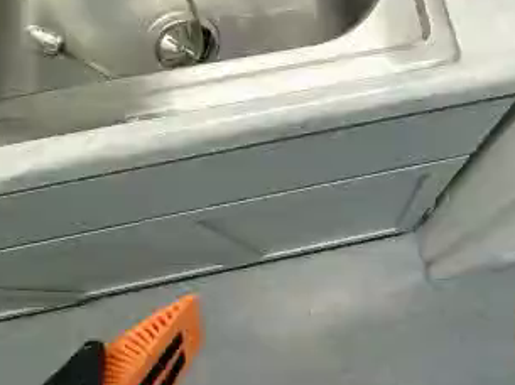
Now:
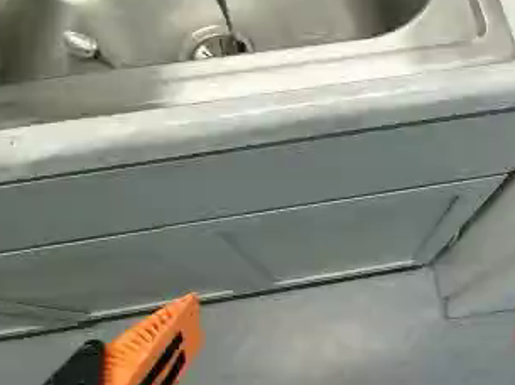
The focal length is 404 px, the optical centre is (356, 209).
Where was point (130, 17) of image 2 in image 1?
[92, 6]
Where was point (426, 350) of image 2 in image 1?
[411, 310]
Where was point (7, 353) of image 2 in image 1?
[12, 332]
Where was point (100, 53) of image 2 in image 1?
[65, 46]
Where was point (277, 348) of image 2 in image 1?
[270, 315]
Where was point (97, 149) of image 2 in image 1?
[68, 165]
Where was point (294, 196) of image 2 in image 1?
[265, 187]
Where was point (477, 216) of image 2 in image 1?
[450, 188]
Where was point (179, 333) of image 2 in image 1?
on the gripper
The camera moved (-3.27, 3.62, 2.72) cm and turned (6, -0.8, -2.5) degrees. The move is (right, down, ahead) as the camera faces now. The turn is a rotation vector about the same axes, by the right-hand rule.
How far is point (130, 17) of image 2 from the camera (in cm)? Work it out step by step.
In image 1: (92, 6)
Lens distortion: small
Without the rotation = (92, 6) rotated by (-6, 0.8, 2.5) degrees = (120, 48)
Disparity in y = 48 - 17 = 31 px
Pixels from centre = 48 - 209 = -161 px
Depth = (focal length · move down - pixels from centre · move ahead) / disparity = (404 · 3.62 - (-161) · 2.72) / 31 = (1462.48 - (-437.92)) / 31 = 1900.4 / 31 = 61.3 cm
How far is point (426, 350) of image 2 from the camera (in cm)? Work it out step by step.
In image 1: (411, 310)
Lens distortion: small
Without the rotation = (411, 310) rotated by (-6, 0.8, 2.5) degrees = (413, 359)
Disparity in x = 413 - 426 = -13 px
Pixels from centre = 413 - 356 = 57 px
Depth = (focal length · move right - pixels from centre · move ahead) / disparity = (404 · (-3.27) - 57 · 2.72) / (-13) = (-1321.08 - 155.04) / (-13) = -1476.12 / (-13) = 113.5 cm
